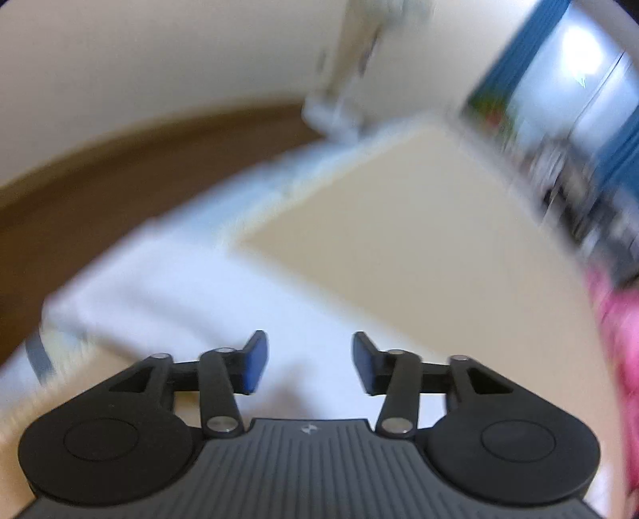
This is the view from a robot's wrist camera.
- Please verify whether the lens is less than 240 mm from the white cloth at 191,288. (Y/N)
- Y
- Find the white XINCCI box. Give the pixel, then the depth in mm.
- Not visible
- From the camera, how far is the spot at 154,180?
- 1002 mm
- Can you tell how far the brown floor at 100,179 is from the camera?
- 890 mm
